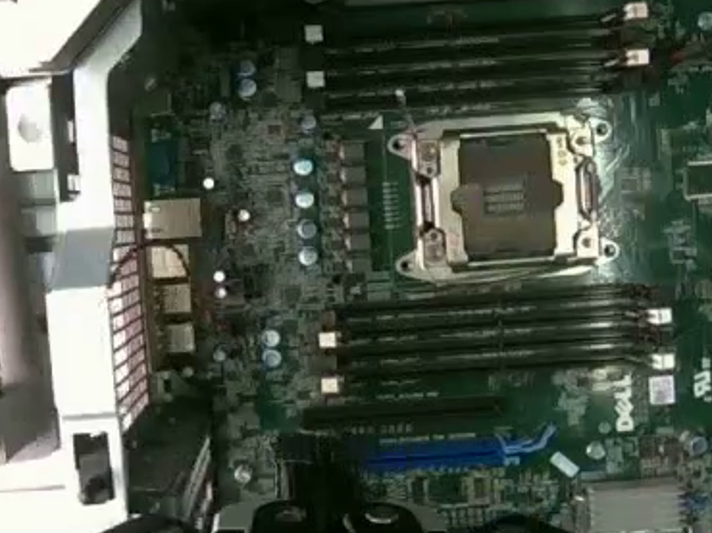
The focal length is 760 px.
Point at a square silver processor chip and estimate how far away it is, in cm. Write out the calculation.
Position in the image: (507, 193)
Edge pixels: (414, 203), (596, 191)
Size in pixels = sqrt((596 - 414)**2 + (203 - 191)**2) = 182 px
Actual size ~ 8.4 cm
Distance = focal length * actual size / size in pixels = 760 * 8.4 / 182 = 35.1 cm
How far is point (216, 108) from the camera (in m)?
0.353
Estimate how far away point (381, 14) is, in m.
0.351
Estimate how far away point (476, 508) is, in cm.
35.6
